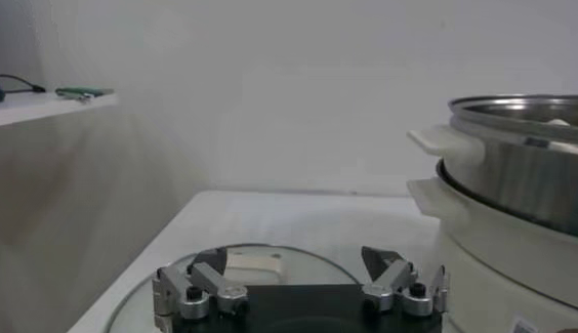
<question>Does the surface at (402, 179) lie beyond 40 centimetres of the camera? Return a boolean.</question>
<answer>True</answer>
<question>Depth estimate for the surface at (346, 267), please. Tell me briefly.</question>
<answer>Roughly 45.2 centimetres.</answer>
<question>The surface at (558, 308) is how far from the camera? Tell me briefly.</question>
<answer>I'd say 25.0 centimetres.</answer>
<question>Guess how far the surface at (394, 169) is from the lens. Tell me briefly.</question>
<answer>I'd estimate 68.0 centimetres.</answer>
<question>Which of the surface at (215, 92) or the surface at (560, 262) is the shorter distance from the camera? Tell me briefly.</question>
<answer>The closer one is the surface at (560, 262).</answer>
<question>Checking: how far is the surface at (261, 26) from my camera right now? Tell me briefly.</question>
<answer>Estimated at 62.6 centimetres.</answer>
